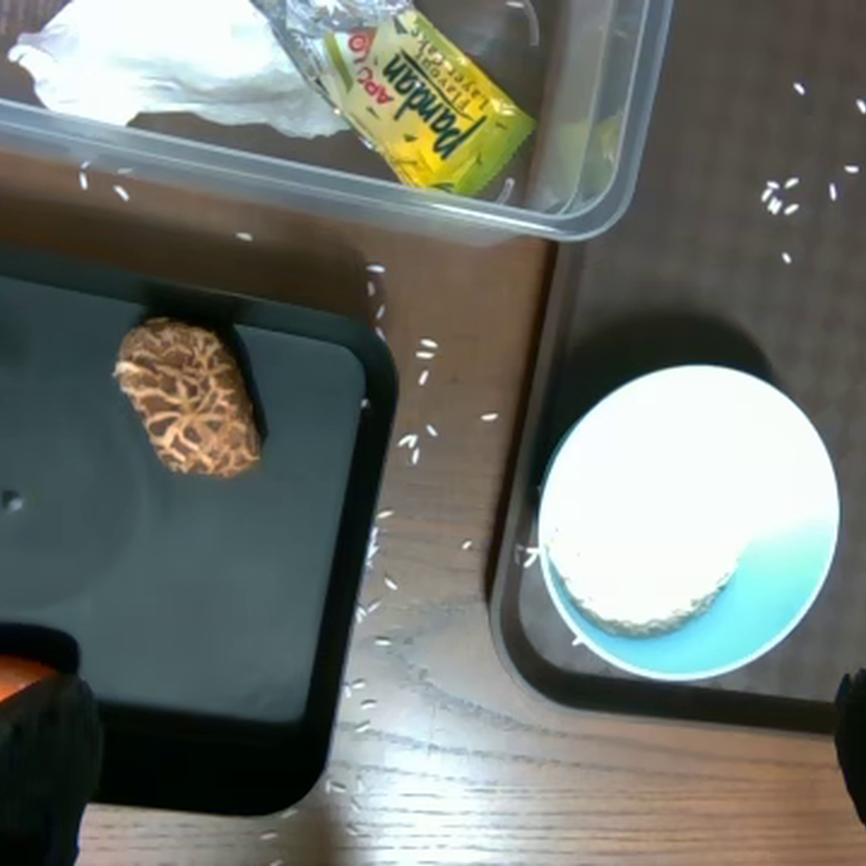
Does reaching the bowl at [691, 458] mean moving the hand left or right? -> My answer: right.
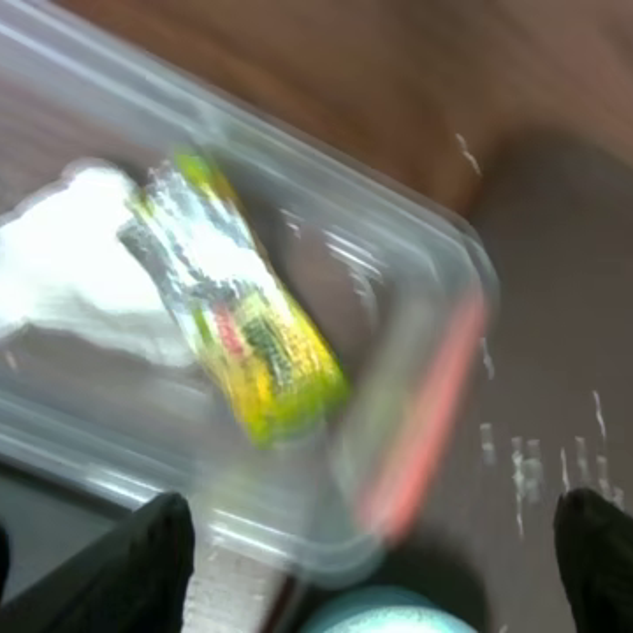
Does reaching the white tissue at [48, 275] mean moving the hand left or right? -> My answer: left.
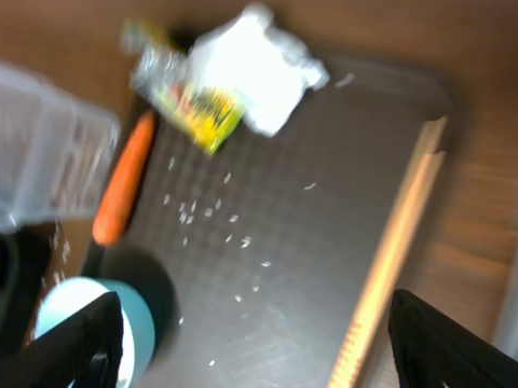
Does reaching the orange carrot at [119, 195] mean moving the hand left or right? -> My answer: left.
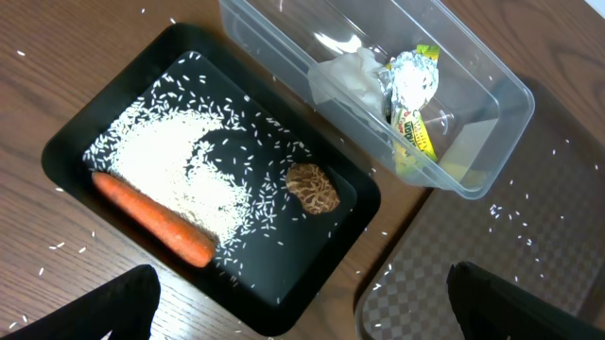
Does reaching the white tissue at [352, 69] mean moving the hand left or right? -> My answer: right.
